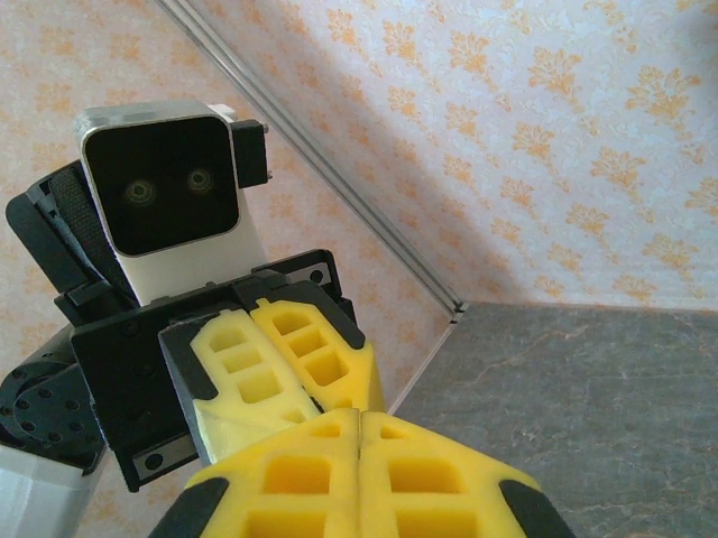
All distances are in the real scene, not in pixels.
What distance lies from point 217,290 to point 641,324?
1.932 feet

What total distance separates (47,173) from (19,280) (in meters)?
0.170

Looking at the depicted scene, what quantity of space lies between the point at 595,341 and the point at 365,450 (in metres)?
0.620

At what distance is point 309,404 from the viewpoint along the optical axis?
10.6cm

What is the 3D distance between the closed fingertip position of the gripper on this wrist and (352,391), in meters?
0.020

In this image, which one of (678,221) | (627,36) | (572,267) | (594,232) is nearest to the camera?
(627,36)

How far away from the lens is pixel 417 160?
676 mm

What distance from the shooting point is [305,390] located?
112 mm

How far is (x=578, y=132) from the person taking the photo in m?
0.453

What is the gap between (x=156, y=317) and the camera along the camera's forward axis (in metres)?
0.145

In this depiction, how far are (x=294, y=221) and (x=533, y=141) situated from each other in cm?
47.1

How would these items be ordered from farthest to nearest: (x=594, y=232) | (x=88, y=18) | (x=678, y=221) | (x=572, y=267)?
(x=88, y=18)
(x=572, y=267)
(x=594, y=232)
(x=678, y=221)

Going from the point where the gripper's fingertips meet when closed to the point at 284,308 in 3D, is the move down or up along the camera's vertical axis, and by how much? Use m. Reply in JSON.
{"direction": "up", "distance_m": 0.021}

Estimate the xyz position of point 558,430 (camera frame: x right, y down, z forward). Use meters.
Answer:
(0.241, 0.206, 0.540)

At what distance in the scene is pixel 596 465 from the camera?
0.475 m

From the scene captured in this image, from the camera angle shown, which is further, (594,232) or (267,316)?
(594,232)

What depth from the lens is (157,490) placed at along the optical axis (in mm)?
731

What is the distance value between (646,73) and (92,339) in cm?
43.9

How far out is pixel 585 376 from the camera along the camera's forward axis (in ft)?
1.870

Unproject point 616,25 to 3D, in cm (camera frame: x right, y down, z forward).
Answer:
(20.6, -19.6, 35.4)

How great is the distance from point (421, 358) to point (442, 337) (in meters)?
0.068

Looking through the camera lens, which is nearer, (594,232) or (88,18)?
(594,232)

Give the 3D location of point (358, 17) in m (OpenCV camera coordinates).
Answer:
(-0.006, -0.300, 0.526)

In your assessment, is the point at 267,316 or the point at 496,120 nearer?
the point at 267,316

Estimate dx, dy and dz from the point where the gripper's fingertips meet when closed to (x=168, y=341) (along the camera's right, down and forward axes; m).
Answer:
(-0.057, -0.013, 0.033)

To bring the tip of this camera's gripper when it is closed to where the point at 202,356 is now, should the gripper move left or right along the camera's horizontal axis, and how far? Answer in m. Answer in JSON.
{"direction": "left", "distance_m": 0.045}

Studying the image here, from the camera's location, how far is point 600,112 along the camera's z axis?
1.382ft
